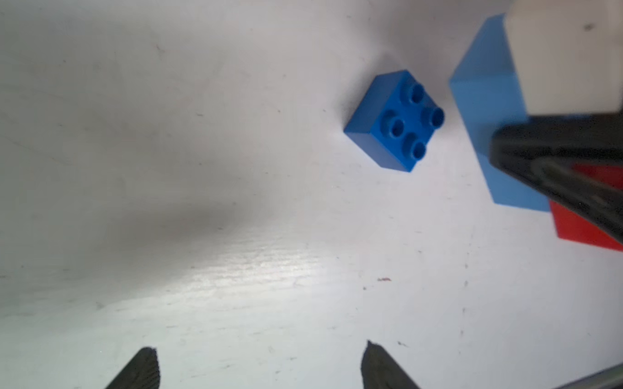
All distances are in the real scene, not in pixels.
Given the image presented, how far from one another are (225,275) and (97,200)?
0.061 m

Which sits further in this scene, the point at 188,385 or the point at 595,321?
the point at 595,321

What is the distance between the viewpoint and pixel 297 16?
12.8 cm

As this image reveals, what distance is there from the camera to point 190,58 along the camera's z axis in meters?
0.110

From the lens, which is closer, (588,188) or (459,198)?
(588,188)

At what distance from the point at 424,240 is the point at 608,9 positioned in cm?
13.2

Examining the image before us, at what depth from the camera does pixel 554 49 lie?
3.41 inches

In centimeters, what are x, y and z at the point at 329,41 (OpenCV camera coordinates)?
(0.7, -6.3, 13.7)

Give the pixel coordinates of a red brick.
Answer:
(583,226)

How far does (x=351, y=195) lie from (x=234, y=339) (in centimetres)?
8.7

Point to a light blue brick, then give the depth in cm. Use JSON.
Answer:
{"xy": [494, 107], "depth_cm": 11.3}

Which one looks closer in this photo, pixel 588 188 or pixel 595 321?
pixel 588 188

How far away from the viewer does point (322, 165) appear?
149 mm

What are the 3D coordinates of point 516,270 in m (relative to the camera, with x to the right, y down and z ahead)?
(0.142, 0.050, 0.245)

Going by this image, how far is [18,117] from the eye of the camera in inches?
3.46

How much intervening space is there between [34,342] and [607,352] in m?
0.464

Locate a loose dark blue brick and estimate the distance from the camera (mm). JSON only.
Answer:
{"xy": [395, 123], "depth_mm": 140}

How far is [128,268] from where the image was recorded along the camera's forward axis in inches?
4.50

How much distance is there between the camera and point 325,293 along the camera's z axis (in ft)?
0.542

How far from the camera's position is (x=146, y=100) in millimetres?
106
